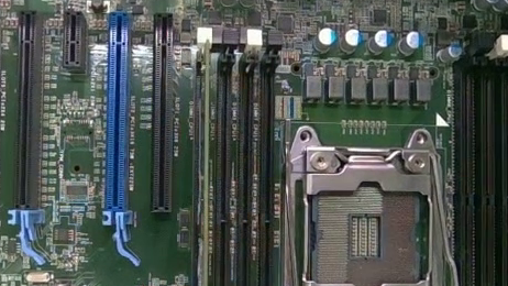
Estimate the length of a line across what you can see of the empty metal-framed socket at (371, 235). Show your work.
Physical span: about 7.9 cm
Edge pixels: (283, 235), (446, 235)
Span in the image = 446 - 283 = 163 px
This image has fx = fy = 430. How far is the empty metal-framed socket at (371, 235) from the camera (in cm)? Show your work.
Depth = focal length * physical span / span in the image = 430 * 7.9 / 163 = 20.8 cm
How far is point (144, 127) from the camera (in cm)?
20.4
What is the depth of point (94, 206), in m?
0.20
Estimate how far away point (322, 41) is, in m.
0.20
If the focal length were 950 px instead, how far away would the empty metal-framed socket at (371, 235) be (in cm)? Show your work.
Depth = focal length * physical span / span in the image = 950 * 7.9 / 163 = 46.0 cm
